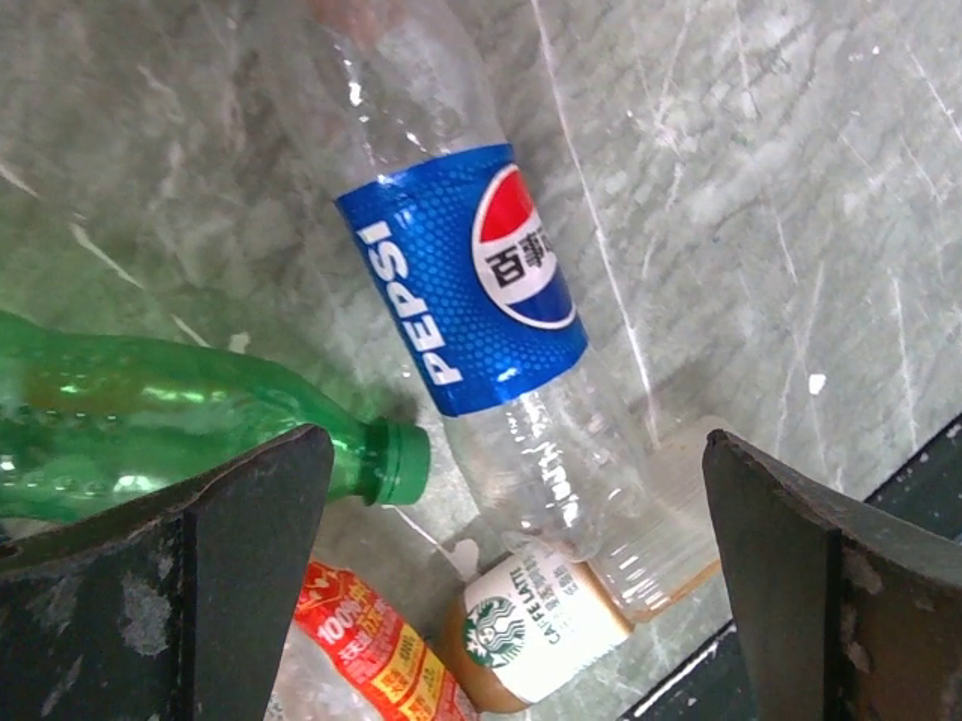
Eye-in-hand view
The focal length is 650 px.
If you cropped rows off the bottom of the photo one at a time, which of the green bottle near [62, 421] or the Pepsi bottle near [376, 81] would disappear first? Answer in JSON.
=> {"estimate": "the green bottle"}
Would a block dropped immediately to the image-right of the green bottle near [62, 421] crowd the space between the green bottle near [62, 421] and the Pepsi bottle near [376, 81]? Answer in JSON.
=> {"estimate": "yes"}
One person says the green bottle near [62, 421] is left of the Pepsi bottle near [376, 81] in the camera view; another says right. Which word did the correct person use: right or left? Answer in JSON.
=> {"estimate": "left"}
